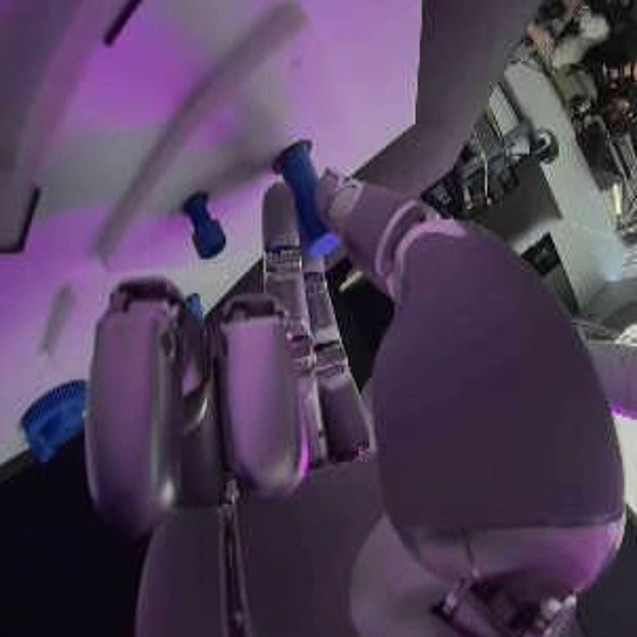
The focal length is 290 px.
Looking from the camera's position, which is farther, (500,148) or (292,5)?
(500,148)

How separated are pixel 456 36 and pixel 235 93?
0.136 m

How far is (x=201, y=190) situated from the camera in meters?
0.112

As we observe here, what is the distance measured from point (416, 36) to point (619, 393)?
1.538 feet

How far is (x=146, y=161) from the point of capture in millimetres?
81

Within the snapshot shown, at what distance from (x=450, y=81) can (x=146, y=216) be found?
0.212 metres

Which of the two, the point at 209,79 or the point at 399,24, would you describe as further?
the point at 399,24

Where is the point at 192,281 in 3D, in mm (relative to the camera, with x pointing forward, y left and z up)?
(186, 86, 19)

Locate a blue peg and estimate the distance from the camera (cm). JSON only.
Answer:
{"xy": [304, 195], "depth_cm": 12.1}

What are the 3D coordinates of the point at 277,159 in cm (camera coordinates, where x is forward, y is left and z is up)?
(12.9, 2.2, 6.1)

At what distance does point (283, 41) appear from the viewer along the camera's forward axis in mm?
76

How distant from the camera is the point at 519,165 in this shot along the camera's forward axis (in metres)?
1.154

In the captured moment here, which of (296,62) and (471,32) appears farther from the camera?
(471,32)

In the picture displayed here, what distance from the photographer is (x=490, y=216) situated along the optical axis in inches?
49.83

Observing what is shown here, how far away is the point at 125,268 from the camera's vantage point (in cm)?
11.9

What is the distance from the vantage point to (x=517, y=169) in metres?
1.163

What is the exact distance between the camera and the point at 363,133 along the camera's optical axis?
6.63 inches

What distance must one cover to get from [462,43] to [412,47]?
0.182ft
